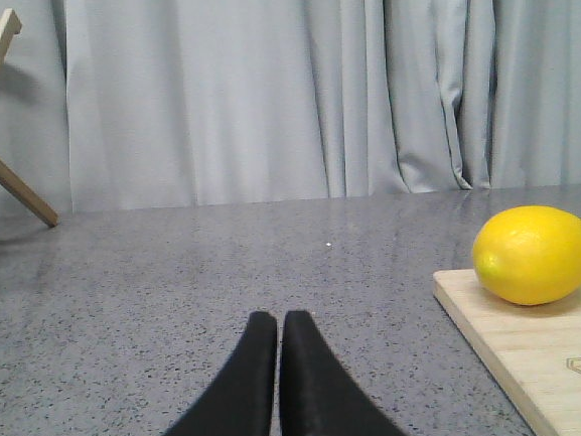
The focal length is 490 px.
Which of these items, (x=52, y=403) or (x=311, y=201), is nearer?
(x=52, y=403)

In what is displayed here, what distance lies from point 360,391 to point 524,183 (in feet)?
2.40

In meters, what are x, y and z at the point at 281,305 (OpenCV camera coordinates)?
(-0.007, 0.070, 0.397)

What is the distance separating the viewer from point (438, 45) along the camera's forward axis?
2.127ft

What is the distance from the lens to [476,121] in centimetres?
68.2

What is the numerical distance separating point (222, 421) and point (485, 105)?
692mm

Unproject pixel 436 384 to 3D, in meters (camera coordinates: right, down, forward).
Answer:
(0.084, 0.095, 0.292)

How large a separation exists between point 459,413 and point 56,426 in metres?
0.22

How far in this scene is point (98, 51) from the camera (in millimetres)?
660

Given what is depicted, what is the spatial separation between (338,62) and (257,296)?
0.40 m

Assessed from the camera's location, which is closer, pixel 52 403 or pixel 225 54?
pixel 52 403

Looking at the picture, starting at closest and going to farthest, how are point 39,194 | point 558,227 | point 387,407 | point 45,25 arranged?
point 387,407 < point 558,227 < point 45,25 < point 39,194

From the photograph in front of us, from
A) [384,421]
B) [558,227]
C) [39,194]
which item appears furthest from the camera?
[39,194]

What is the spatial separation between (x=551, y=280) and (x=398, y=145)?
0.43 meters

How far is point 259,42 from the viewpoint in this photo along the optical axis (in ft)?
2.19

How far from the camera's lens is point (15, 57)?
0.66 meters

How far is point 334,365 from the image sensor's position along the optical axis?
0.09 metres

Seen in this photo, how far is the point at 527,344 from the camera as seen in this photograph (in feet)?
0.96

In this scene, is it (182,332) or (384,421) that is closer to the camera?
(384,421)

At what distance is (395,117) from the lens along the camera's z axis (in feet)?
2.31

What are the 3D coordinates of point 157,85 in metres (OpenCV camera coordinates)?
(-0.183, -0.183, 0.676)

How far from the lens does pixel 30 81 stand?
668 millimetres

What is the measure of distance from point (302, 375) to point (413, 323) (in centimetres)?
29.3
